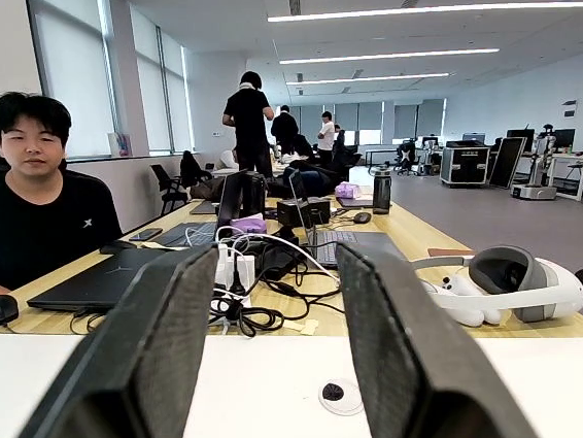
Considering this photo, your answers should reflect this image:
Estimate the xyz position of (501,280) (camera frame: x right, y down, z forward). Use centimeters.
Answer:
(41.8, 12.4, 64.4)

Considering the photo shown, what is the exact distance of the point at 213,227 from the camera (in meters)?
1.196

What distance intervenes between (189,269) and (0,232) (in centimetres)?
116.2

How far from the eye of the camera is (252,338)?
19.69 inches

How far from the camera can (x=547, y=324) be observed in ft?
1.773

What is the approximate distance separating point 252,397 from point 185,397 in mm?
361

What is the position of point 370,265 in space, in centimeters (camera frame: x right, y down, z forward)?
(1.9, 1.1, 7.4)

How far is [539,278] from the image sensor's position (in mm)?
521

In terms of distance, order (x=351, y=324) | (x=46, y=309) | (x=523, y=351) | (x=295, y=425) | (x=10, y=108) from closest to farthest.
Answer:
(x=351, y=324), (x=295, y=425), (x=523, y=351), (x=46, y=309), (x=10, y=108)

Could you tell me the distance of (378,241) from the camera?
100.7 cm

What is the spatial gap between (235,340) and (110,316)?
18.71 inches

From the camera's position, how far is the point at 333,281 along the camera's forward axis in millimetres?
732

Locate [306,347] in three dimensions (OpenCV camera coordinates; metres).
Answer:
(0.023, 0.200, 0.479)

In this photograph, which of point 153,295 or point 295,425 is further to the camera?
point 295,425

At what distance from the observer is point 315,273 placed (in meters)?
0.776

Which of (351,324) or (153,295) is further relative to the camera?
(351,324)

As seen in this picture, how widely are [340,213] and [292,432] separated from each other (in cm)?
118.8

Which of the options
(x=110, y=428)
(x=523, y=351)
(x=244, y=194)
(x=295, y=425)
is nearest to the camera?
(x=110, y=428)

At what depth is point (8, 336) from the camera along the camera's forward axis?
0.504 m

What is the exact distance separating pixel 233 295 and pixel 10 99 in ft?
2.861

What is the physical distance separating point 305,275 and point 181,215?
2.962ft

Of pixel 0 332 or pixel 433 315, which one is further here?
pixel 0 332

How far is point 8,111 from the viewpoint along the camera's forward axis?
83.7cm
